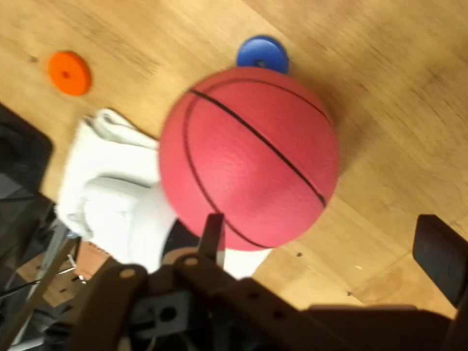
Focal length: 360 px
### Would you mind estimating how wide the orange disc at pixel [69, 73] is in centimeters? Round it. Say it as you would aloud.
Four centimetres

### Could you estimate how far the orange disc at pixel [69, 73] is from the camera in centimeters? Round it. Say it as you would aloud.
Thirty centimetres

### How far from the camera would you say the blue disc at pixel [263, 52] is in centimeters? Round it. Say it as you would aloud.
Twenty-four centimetres

